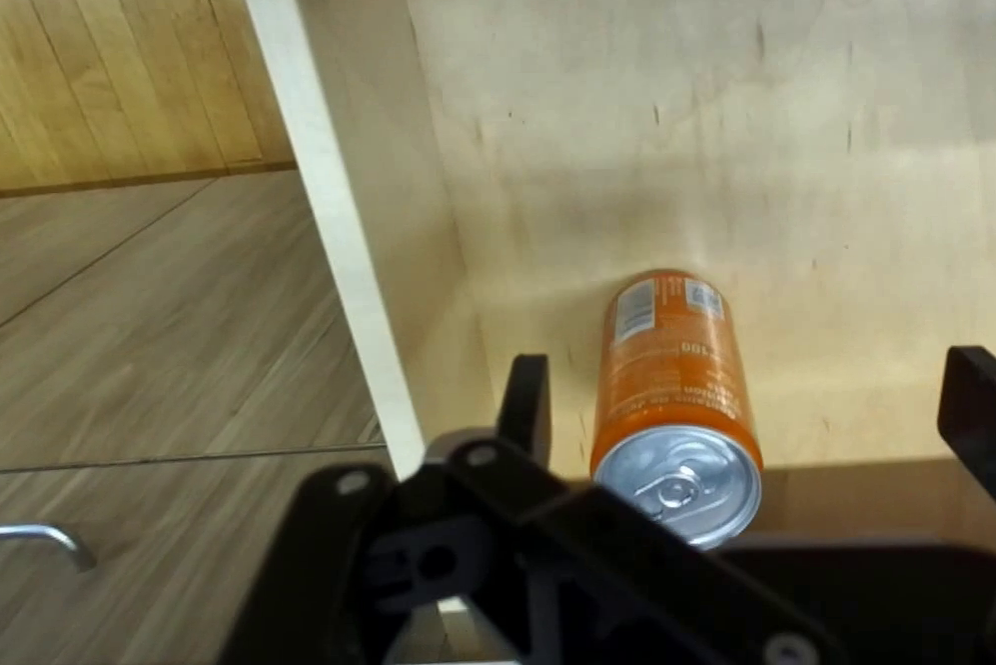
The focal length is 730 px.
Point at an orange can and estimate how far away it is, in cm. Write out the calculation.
Pixel: (675, 458)
Endpoints: (598, 403), (750, 412)
Size in pixels = sqrt((750 - 598)^2 + (412 - 403)^2) = 152 px
Actual size: about 5.0 cm
Distance = focal length * actual size / size in pixels = 730 * 5.0 / 152 = 24.0 cm
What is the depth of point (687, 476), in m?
0.225
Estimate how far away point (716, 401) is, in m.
0.232
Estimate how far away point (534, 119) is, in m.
0.281
